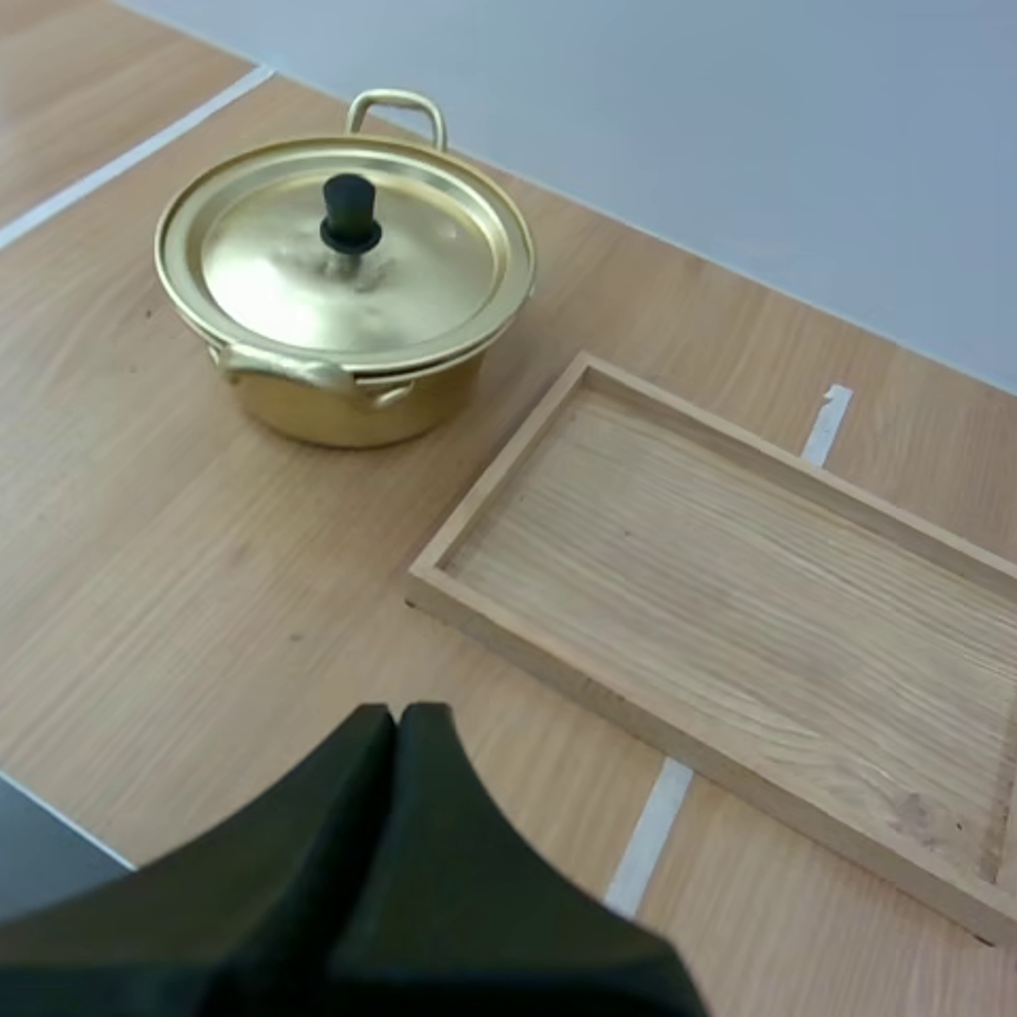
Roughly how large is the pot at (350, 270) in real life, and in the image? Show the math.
Physical size ~ 16.8 cm
Edge pixels: (268, 145), (452, 412)
Size in the image = sqrt((452 - 268)**2 + (412 - 145)**2) = 324 px
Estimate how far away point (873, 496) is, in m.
0.393
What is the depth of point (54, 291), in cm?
44.3
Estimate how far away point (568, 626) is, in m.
0.352
